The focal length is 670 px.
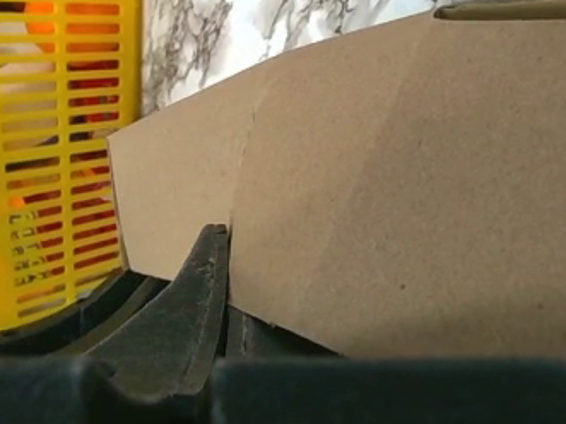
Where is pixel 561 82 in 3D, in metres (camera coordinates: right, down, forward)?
(0.042, -0.019, 0.100)

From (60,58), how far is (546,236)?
1.465ft

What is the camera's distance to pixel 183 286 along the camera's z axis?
0.109 meters

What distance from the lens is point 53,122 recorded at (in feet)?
1.643

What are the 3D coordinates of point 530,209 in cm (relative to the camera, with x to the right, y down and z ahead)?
(3.6, 0.0, 9.8)

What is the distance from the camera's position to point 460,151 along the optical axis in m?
0.106

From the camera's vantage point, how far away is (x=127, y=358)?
0.264 feet

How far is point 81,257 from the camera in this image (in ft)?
1.881

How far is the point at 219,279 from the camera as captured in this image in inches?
4.44

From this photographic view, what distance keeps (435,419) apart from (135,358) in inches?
2.12

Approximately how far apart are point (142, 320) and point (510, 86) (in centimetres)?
6.6

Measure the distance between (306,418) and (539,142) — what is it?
3.07 inches

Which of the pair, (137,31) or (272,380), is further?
(137,31)

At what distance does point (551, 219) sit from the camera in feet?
0.314

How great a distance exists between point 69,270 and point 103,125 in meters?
0.133

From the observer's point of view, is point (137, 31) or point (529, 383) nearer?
point (529, 383)

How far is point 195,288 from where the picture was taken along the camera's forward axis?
10.7cm

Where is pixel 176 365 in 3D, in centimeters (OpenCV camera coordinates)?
(-1.2, 1.7, 7.8)

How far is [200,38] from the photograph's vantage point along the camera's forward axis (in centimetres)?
41.8

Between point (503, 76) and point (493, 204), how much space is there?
2.1 cm
